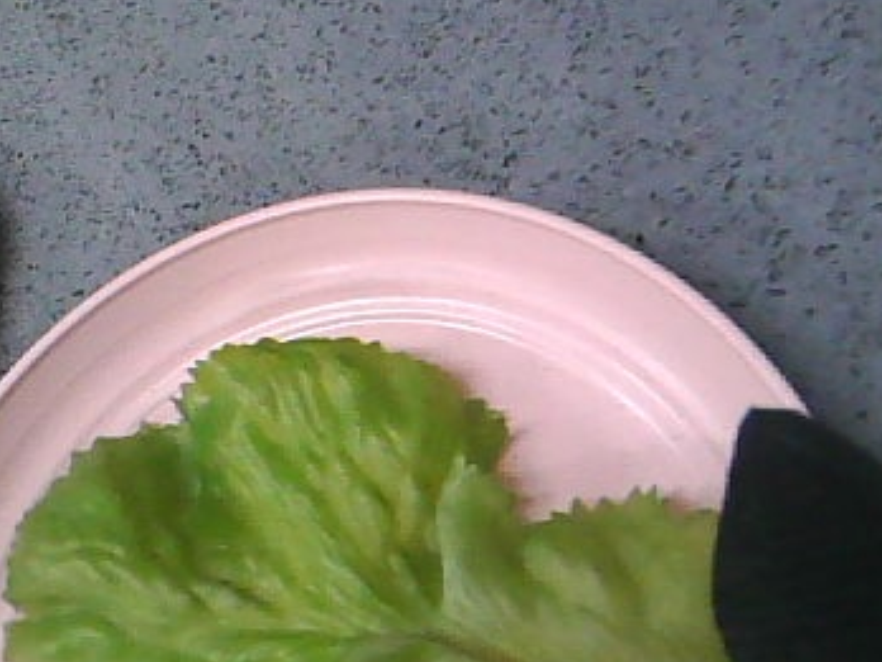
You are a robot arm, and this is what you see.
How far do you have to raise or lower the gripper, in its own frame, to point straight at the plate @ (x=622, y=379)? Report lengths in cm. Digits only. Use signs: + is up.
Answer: -6.3
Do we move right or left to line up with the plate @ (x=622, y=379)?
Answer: right
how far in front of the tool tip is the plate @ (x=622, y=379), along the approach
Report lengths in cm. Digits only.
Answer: 12.9
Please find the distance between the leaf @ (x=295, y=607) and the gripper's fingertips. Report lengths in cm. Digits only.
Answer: 14.2
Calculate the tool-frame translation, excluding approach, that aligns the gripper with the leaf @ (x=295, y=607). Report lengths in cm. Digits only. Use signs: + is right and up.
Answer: (0.1, -9.8)
